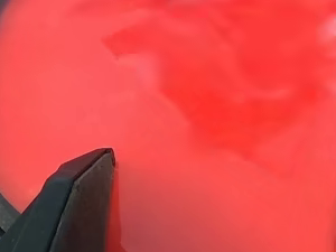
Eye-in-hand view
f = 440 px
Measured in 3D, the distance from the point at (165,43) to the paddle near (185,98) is 1.0 in.
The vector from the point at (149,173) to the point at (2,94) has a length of 2.1 in.
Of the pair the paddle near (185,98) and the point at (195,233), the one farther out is the paddle near (185,98).
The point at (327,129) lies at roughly 4.9 in from the camera.
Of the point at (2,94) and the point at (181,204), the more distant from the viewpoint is the point at (2,94).
